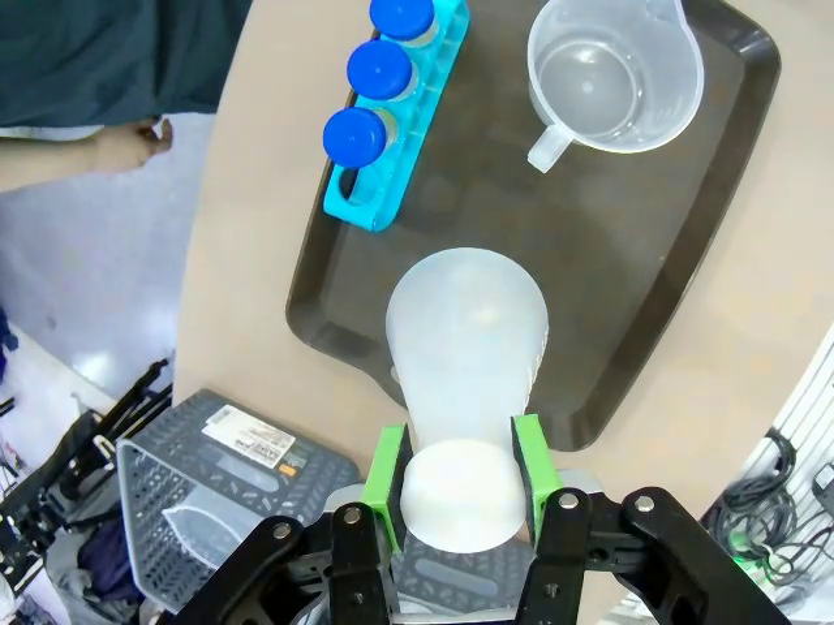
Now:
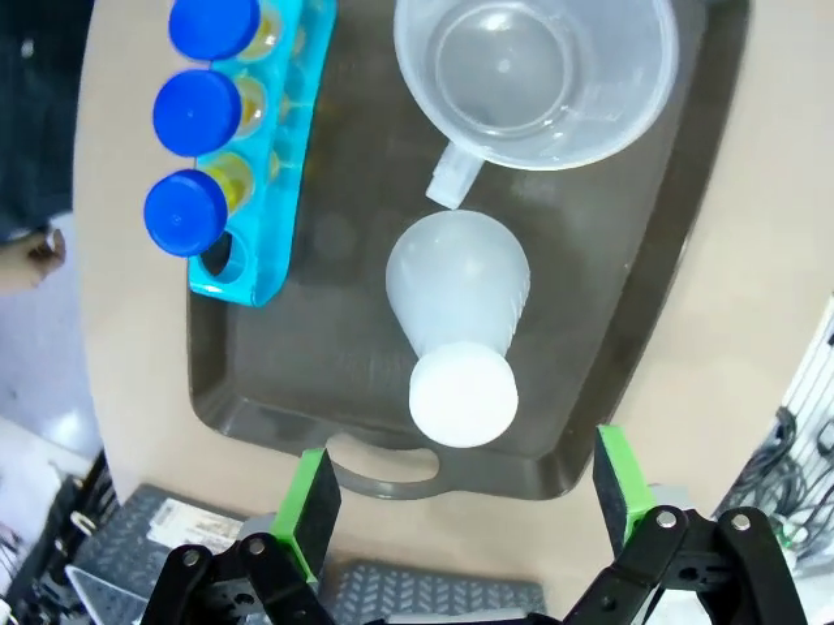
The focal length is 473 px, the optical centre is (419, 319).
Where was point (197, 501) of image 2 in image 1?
[253, 411]
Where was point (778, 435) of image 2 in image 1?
[777, 466]
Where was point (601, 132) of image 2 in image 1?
[648, 137]
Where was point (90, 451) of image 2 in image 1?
[116, 389]
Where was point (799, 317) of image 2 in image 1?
[800, 336]
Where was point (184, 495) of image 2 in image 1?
[241, 404]
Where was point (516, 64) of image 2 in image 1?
[596, 89]
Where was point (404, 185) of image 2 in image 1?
[500, 163]
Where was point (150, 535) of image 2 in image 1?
[205, 430]
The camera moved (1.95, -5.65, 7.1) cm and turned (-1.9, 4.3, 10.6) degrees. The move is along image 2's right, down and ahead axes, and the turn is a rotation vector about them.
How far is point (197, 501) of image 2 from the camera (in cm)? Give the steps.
Same point in image 1: (253, 411)
Lens distortion: too large to triangulate
Estimated depth ≈ 39.8 cm
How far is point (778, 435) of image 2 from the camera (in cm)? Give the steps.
Same point in image 1: (777, 466)
Lens distortion: too large to triangulate
Estimated depth ≈ 49.4 cm
